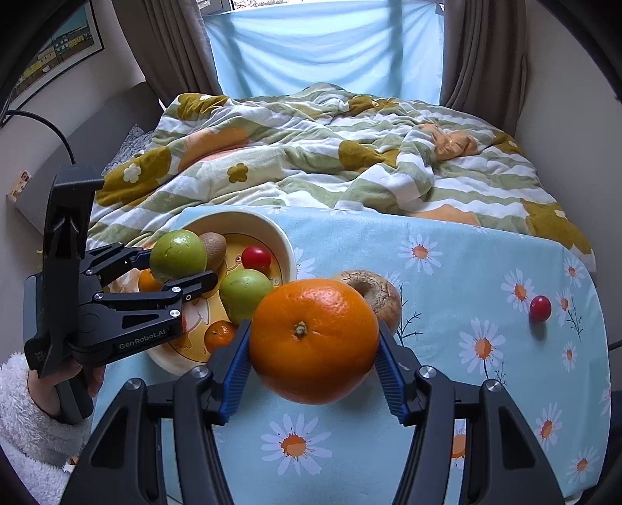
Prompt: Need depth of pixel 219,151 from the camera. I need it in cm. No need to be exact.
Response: around 71 cm

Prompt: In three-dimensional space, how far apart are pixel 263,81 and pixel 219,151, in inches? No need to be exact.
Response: around 32 in

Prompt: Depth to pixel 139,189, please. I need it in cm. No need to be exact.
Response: around 66 cm

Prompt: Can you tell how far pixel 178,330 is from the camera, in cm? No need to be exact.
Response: around 13 cm

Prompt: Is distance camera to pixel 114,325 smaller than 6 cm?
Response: no

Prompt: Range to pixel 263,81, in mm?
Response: around 1109 mm

